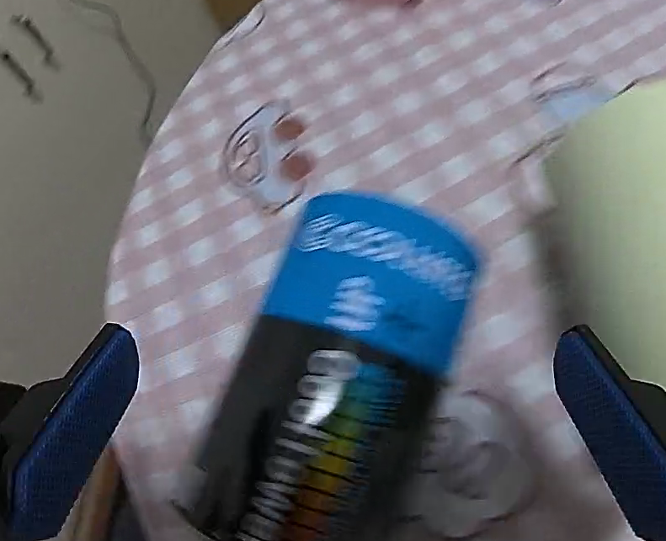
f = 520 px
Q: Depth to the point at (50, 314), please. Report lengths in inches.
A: ~30.9 in
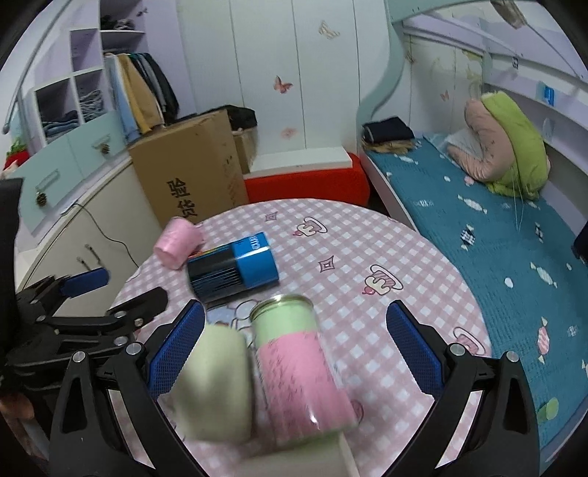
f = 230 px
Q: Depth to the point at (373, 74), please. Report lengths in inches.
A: ~46.1 in
